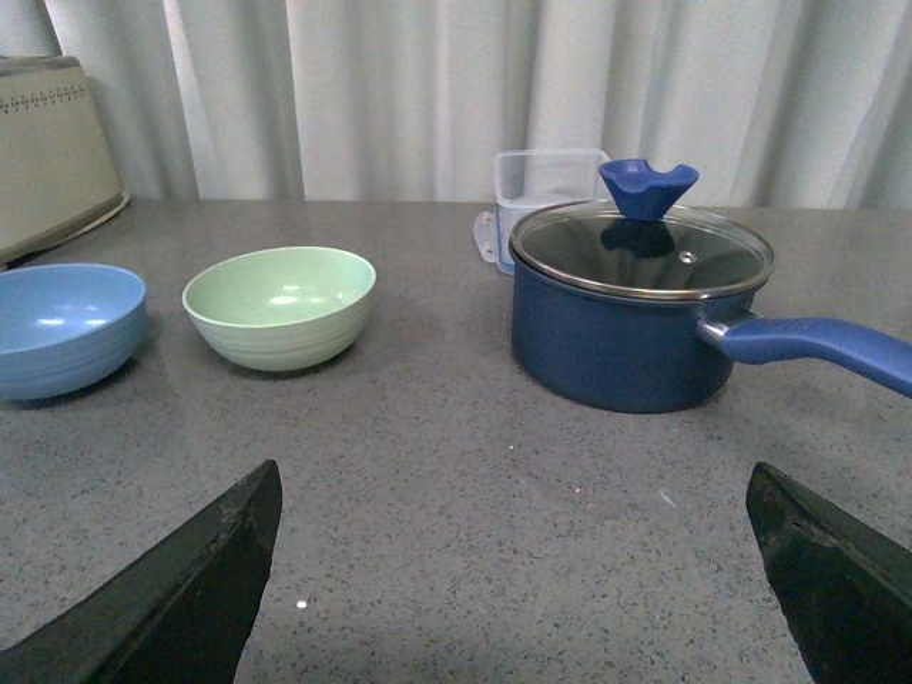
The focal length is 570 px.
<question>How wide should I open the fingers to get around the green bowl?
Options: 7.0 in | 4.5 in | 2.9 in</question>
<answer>4.5 in</answer>
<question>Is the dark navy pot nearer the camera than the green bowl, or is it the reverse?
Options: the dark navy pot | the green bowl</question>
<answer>the dark navy pot</answer>
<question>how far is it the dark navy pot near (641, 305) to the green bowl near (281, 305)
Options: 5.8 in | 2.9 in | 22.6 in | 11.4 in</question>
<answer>11.4 in</answer>
